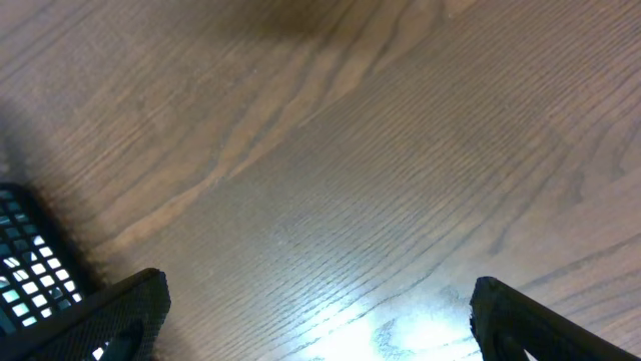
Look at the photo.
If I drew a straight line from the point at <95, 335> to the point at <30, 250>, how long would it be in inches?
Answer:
around 11.1 inches
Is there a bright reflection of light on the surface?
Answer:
Yes, near the bottom.
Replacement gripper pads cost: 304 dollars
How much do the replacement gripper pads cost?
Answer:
304 dollars
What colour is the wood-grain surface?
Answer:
Brown
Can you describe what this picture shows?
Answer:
A mostly bare wood-grain surface seen from above, with a black grid-like object at the left edge and two dark gripper tips at the bottom.
